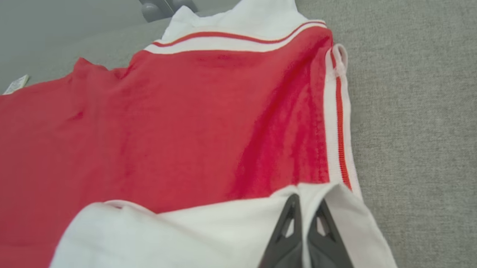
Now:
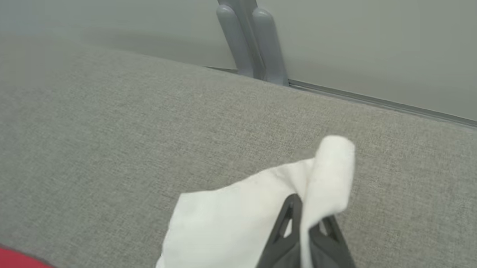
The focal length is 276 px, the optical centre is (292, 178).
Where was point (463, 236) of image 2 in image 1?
[349, 14]
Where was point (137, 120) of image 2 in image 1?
[89, 51]
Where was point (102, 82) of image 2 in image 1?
[55, 45]
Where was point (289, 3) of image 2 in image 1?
out of view
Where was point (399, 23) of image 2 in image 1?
out of view
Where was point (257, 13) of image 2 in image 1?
out of view
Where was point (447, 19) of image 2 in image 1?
out of view
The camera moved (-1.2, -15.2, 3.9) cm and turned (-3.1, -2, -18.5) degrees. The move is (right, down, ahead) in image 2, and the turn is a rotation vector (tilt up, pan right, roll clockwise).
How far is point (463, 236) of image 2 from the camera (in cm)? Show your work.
In image 1: (349, 14)
Lens distortion: small
Without the rotation = (349, 14) rotated by (3.1, 2, 18.5) degrees = (415, 21)
Shift in y = 21 − 236 = -215 px
Pixels from centre = 21 − 178 = -157 px
Depth = (focal length × move down − pixels from centre × move ahead) ÷ shift = (276 × (-15.2) − (-157) × 3.9) ÷ (-215) = (-4195.2 − (-612.3)) ÷ (-215) = -3582.9 ÷ (-215) = 16.7 cm
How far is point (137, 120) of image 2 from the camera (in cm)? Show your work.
In image 1: (89, 51)
Lens distortion: small
Without the rotation = (89, 51) rotated by (3.1, 2, 18.5) degrees = (150, -22)
Shift in y = -22 − 120 = -142 px
Pixels from centre = -22 − 178 = -200 px
Depth = (focal length × move down − pixels from centre × move ahead) ÷ shift = (276 × (-15.2) − (-200) × 3.9) ÷ (-142) = (-4195.2 − (-780)) ÷ (-142) = -3415.2 ÷ (-142) = 24.1 cm
